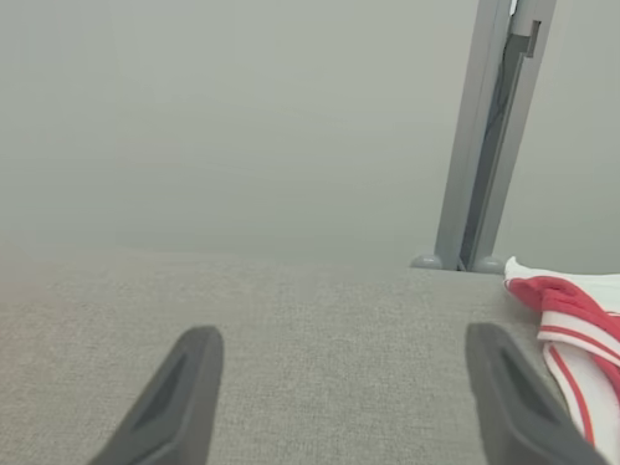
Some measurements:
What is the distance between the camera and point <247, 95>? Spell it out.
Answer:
Sixty-five centimetres.
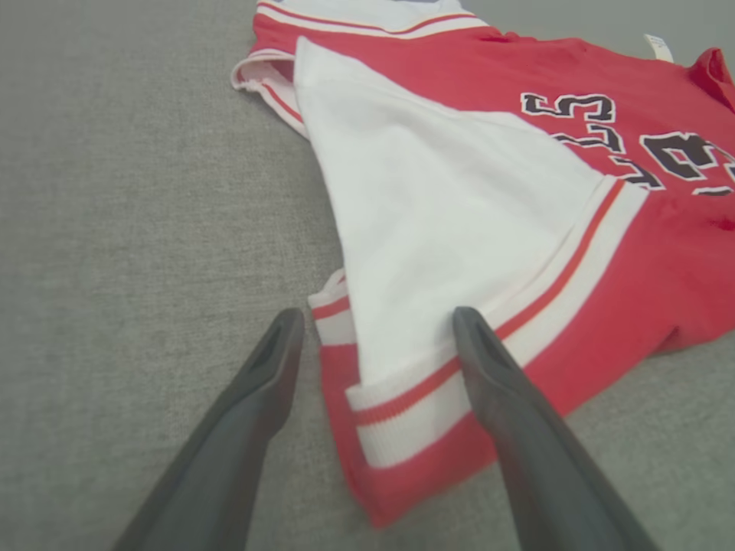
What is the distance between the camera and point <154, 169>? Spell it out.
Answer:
Fourteen centimetres.
